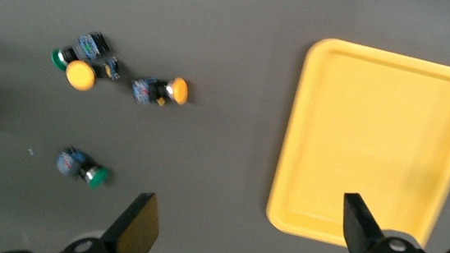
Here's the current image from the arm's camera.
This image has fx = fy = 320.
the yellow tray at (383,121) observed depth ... 50 centimeters.
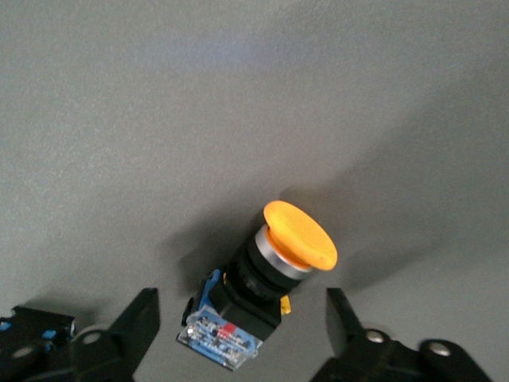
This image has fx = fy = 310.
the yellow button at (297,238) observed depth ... 12 centimeters.
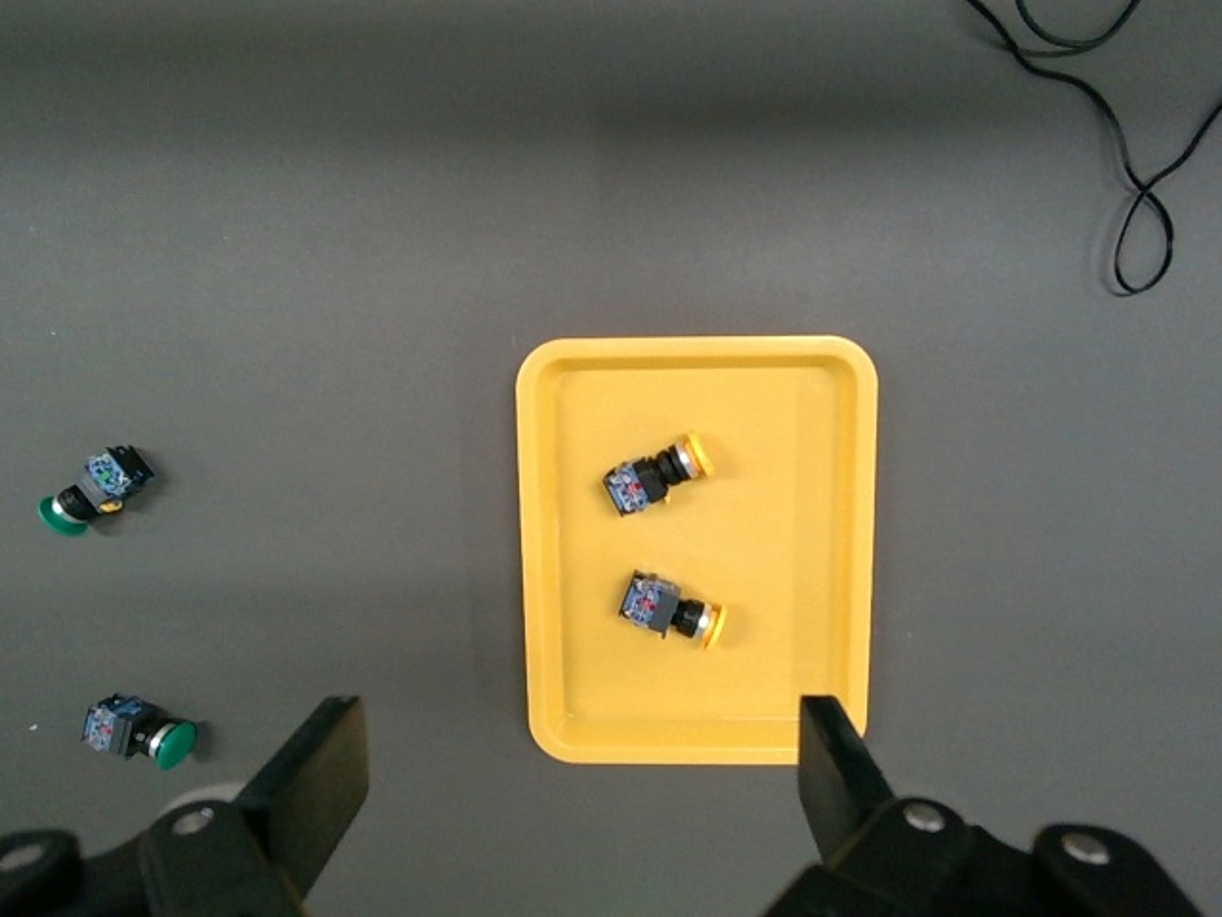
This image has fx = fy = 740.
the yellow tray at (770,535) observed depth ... 58 centimeters.
